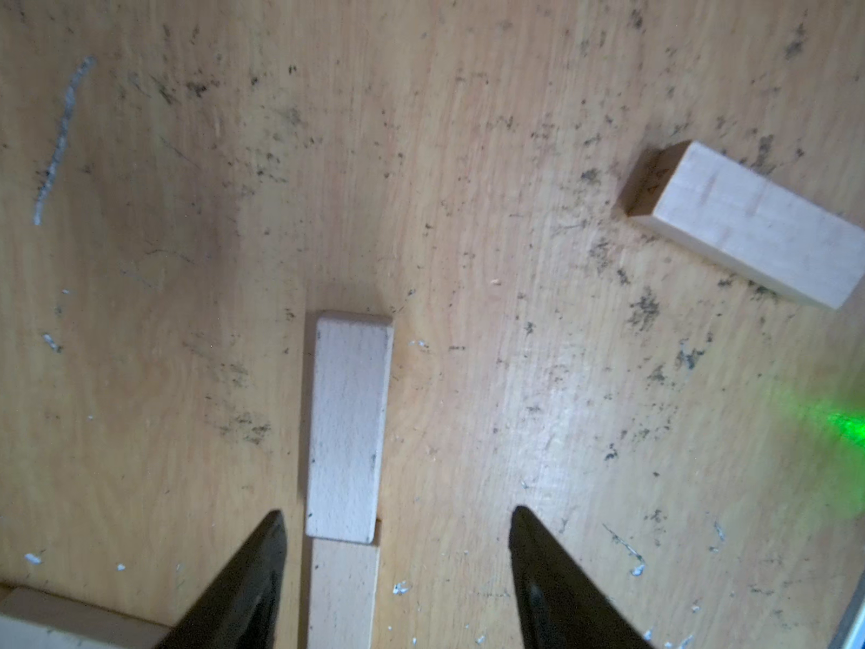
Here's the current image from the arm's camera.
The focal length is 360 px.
Input: Tell me the up/down offset of the pale wooden plank at <353, 339> relative to the end effector's line of sight in the wrist image. Use centimeters. Round it.
Output: 2 centimetres up
Input: Would you say the pale wooden plank at <353, 339> is left or right of the gripper?
Output: Left
Input: how far till the fingertips are even with the pale wooden plank at <353, 339>
Use centimeters. Round it.
Output: 6 centimetres
